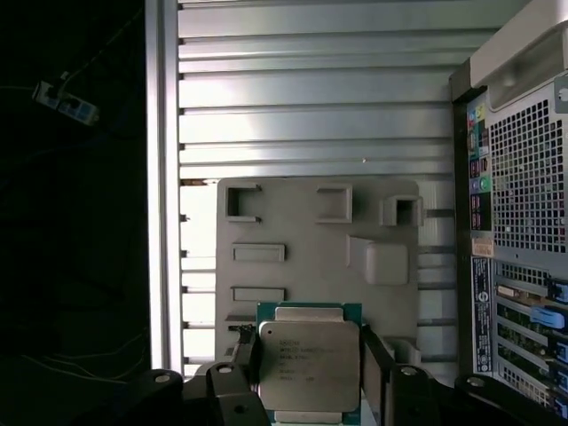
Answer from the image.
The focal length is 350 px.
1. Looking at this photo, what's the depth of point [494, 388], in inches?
4.0 in
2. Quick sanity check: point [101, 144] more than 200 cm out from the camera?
Nope
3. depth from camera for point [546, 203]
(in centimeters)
25.4 cm
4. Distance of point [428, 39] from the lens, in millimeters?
380 mm
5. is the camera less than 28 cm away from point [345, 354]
Yep
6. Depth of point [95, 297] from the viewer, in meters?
1.232 m
